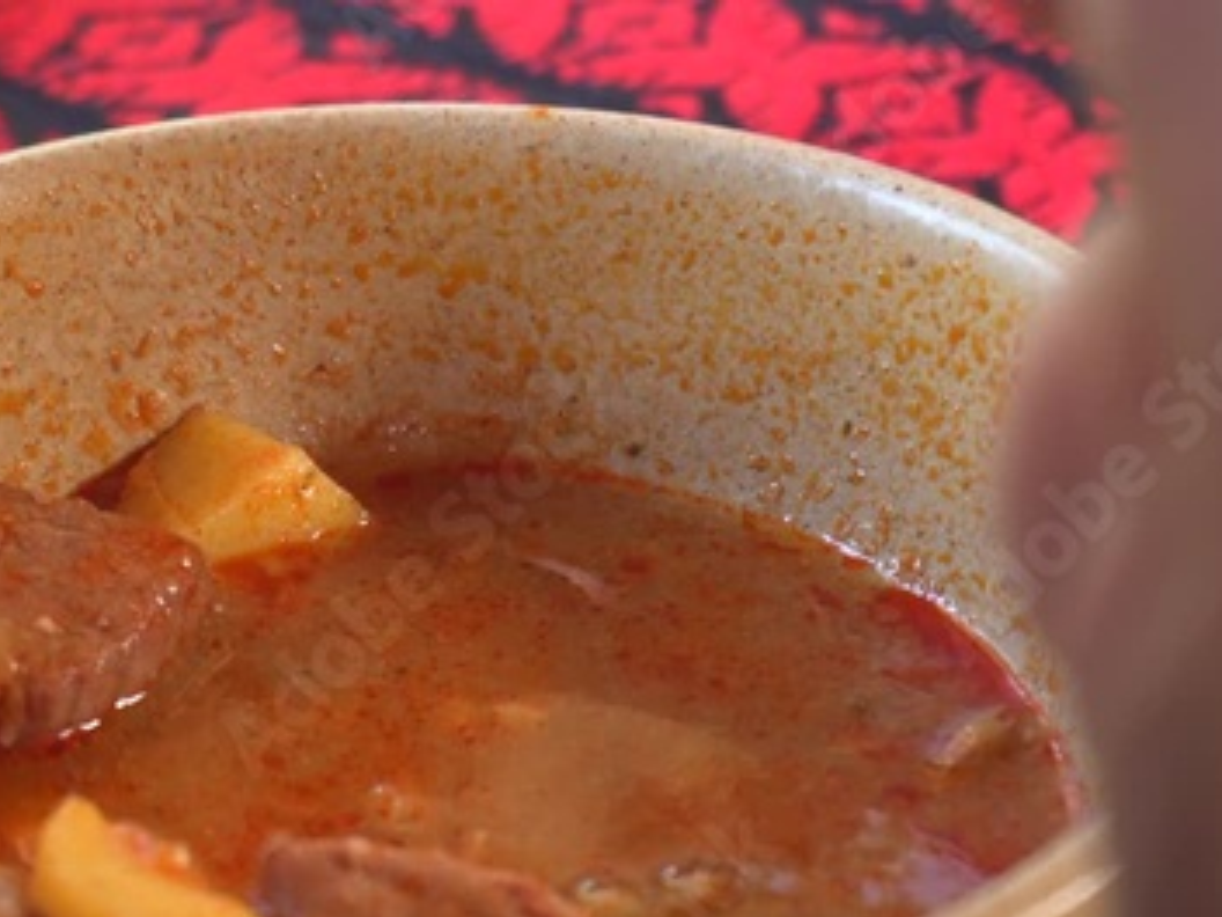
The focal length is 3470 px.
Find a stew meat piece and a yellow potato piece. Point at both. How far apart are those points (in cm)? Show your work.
Stew meat piece: at (26, 609), depth: about 39.2 cm
Yellow potato piece: at (234, 491), depth: about 42.1 cm
Gap across the image: about 2.5 cm
Depth gap = 42.1 - 39.2 = 2.9 cm
Straight-line distance = sqrt(gap across the image^2 + depth gap^2) = sqrt(2.5^2 + 2.9^2) = 3.8 cm
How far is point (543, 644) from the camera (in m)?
0.409
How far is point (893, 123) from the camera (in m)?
0.511
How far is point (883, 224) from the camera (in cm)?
42.5
